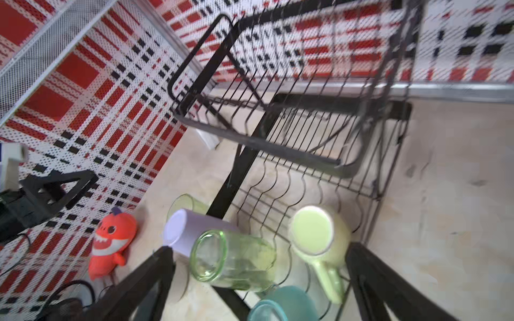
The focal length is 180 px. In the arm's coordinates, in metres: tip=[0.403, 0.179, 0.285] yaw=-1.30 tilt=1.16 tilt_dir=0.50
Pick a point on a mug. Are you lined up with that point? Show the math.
Mug: at (320, 234)
Spot straight below the gripper: (323, 280)
Offset right in the picture ≈ 0.012 m
Offset up in the picture ≈ 0.041 m
Picture right, in the arm's axes = (cos(yaw), sin(yaw)) = (cos(-1.30), sin(-1.30)) = (0.267, -0.964)
Picture up, in the arm's axes = (-sin(yaw), cos(yaw)) = (0.964, 0.267)
Move = offset right × picture right + offset up × picture up = 0.012 × (0.267, -0.964) + 0.041 × (0.964, 0.267) = (0.043, -0.001) m
New position = tip + move = (0.403, 0.179) + (0.043, -0.001) = (0.446, 0.178) m
Length of the move = √(0.043² + (-0.001)²) = 0.043 m
Lined up (within 0.02 m)? 0.043 ≥ 0.02, so no
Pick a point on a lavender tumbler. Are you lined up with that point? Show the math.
Lavender tumbler: at (186, 225)
Spot straight below the gripper: (323, 280)
Offset right in the picture ≈ -0.191 m
Offset up in the picture ≈ 0.074 m
Picture right, in the arm's axes = (cos(yaw), sin(yaw)) = (cos(-1.30), sin(-1.30)) = (0.267, -0.964)
Picture up, in the arm's axes = (-sin(yaw), cos(yaw)) = (0.964, 0.267)
Move = offset right × picture right + offset up × picture up = -0.191 × (0.267, -0.964) + 0.074 × (0.964, 0.267) = (0.020, 0.204) m
New position = tip + move = (0.403, 0.179) + (0.020, 0.204) = (0.423, 0.383) m
Length of the move = √(0.020² + 0.204²) = 0.205 m
Lined up (within 0.02 m)? 0.205 ≥ 0.02, so no
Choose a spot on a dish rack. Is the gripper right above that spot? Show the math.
Dish rack: at (320, 132)
Spot straight below the gripper: (323, 280)
Offset right in the picture ≈ 0.036 m
Offset up in the picture ≈ 0.276 m
Picture right, in the arm's axes = (cos(yaw), sin(yaw)) = (cos(-1.30), sin(-1.30)) = (0.267, -0.964)
Picture up, in the arm's axes = (-sin(yaw), cos(yaw)) = (0.964, 0.267)
Move = offset right × picture right + offset up × picture up = 0.036 × (0.267, -0.964) + 0.276 × (0.964, 0.267) = (0.276, 0.039) m
New position = tip + move = (0.403, 0.179) + (0.276, 0.039) = (0.679, 0.218) m
Length of the move = √(0.276² + 0.039²) = 0.279 m
Lined up (within 0.02 m)? 0.279 ≥ 0.02, so no
